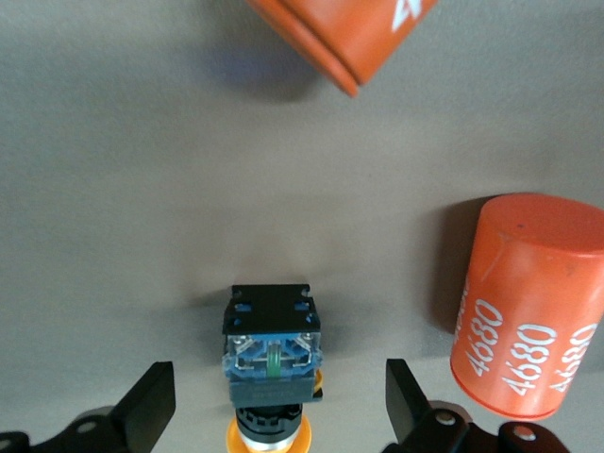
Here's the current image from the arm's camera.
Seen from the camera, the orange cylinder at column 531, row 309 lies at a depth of 12 cm.
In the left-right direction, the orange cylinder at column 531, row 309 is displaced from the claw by 9 cm to the right.
